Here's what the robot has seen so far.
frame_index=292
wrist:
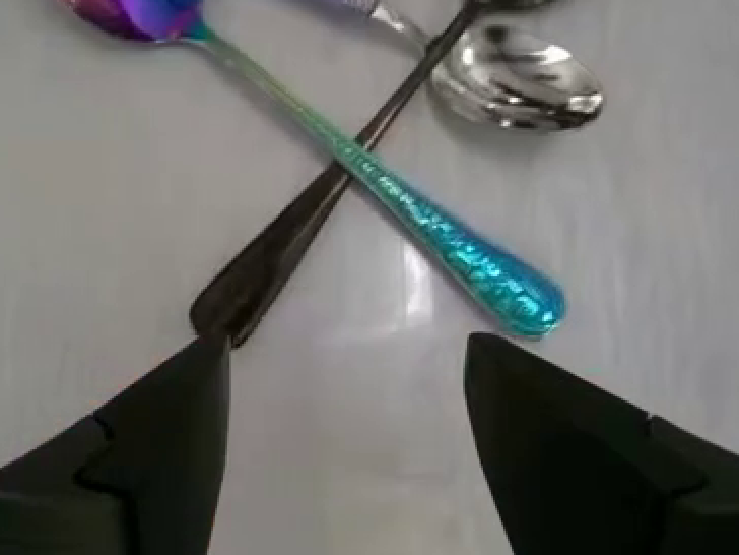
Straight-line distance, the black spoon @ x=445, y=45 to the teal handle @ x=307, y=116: 2.0in.
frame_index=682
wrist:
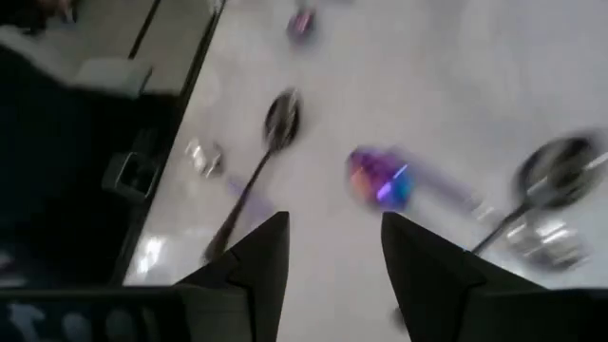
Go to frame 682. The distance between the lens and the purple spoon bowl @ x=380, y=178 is 10.8in.
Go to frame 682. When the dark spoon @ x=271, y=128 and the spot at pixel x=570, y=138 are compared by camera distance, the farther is the dark spoon @ x=271, y=128.
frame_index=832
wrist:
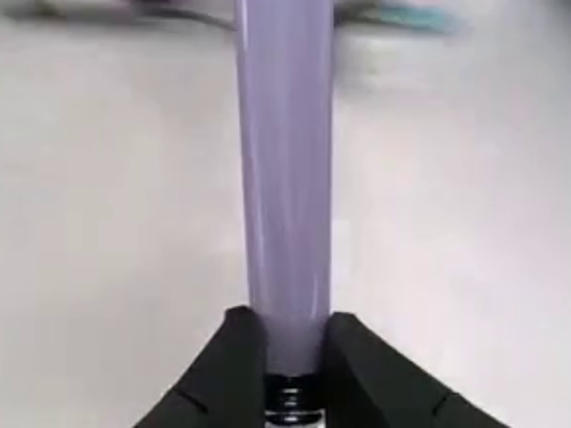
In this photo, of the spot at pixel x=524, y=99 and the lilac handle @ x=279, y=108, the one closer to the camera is the lilac handle @ x=279, y=108.
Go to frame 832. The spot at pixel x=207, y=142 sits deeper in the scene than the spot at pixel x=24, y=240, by 2.2in.
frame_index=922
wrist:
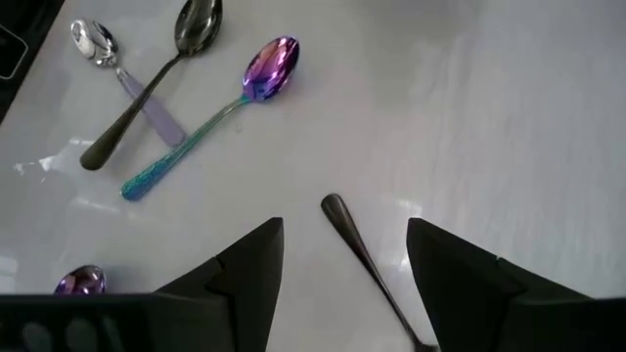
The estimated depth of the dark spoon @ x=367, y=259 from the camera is 10.0in.
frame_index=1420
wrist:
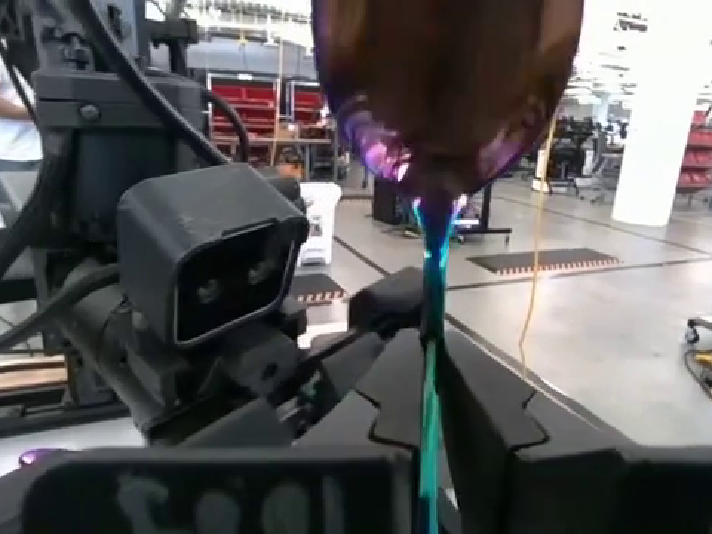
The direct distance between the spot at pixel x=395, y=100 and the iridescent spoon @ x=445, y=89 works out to 0.4in.
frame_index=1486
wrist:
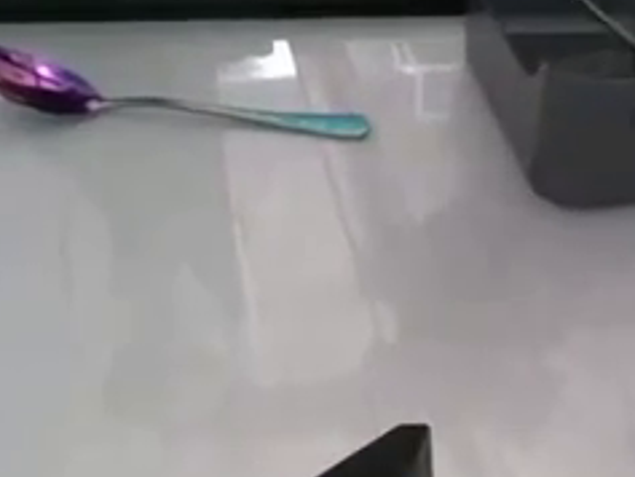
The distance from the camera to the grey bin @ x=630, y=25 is 23.5in.
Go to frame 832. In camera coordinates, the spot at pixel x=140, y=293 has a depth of 8.5in.
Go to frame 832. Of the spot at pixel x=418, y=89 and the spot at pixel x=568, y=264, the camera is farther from the spot at pixel x=418, y=89.
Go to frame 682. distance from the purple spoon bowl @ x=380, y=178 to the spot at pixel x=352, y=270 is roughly 3.3in
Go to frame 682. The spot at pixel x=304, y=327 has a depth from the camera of 10.2in.
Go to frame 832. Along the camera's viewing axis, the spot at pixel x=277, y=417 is 4.0in out.
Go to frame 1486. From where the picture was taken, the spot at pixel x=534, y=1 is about 22.9in away.
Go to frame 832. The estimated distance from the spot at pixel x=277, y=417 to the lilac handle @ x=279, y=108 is 1.9in.
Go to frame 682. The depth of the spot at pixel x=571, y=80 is 10.6in.
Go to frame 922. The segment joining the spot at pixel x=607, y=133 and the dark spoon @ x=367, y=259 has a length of 9.4in.
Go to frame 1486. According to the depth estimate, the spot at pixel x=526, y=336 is 15.0in from the camera.
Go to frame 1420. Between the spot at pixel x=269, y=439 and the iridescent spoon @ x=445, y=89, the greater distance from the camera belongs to the spot at pixel x=269, y=439.
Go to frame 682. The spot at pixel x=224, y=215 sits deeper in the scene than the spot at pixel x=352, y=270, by 2.7in.
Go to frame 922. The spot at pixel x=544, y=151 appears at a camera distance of 10.8in.
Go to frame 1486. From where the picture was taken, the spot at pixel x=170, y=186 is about 18.4in away.
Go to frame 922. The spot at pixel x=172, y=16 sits 12.9in from the camera.
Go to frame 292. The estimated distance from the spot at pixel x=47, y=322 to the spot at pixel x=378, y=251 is 3.8in.
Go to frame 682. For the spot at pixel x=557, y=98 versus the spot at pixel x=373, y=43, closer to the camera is the spot at pixel x=557, y=98.
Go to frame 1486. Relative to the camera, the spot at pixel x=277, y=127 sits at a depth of 19.8in.
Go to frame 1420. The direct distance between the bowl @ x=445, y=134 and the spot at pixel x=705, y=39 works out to 225.1in.
